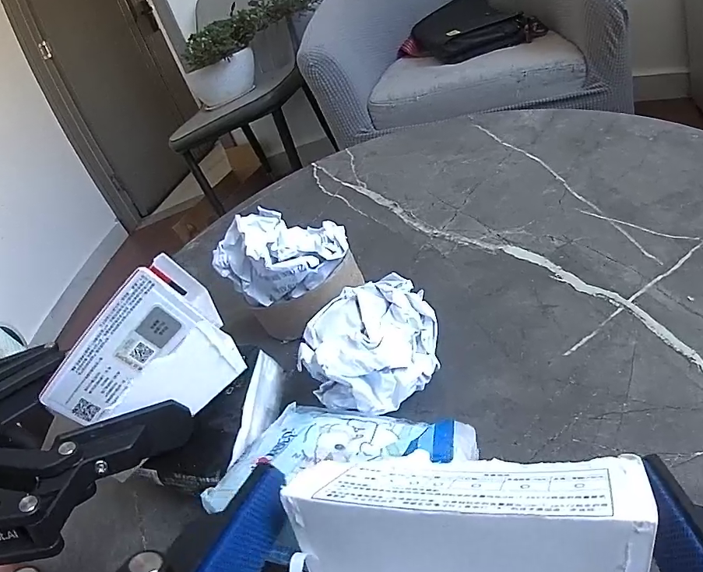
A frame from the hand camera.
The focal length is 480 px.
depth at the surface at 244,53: 130.2 centimetres
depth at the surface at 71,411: 15.8 centimetres
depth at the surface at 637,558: 6.5 centimetres
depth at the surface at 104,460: 13.7 centimetres
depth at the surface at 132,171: 232.8 centimetres
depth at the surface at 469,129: 32.7 centimetres
